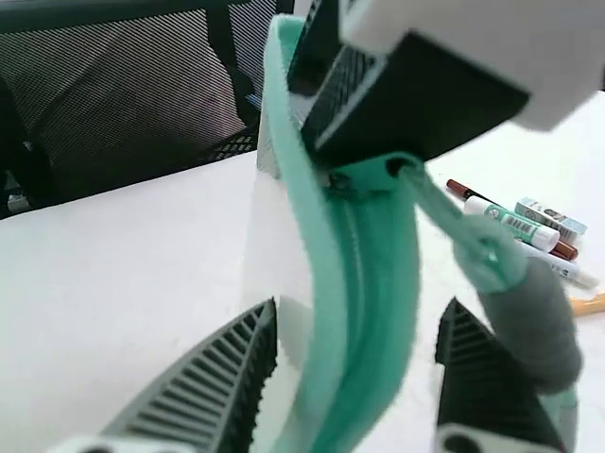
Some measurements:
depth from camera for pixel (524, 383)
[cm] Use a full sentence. The distance between the lens and pixel (524, 383) is 8.5 centimetres.
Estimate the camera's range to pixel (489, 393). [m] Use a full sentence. The camera is separated from pixel (489, 393) by 0.083 metres.
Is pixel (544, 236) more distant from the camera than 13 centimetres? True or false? True
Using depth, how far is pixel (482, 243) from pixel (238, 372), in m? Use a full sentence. Pixel (238, 372) lies at a distance from pixel (482, 243) of about 0.055 metres.
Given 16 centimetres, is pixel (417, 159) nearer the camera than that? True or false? True
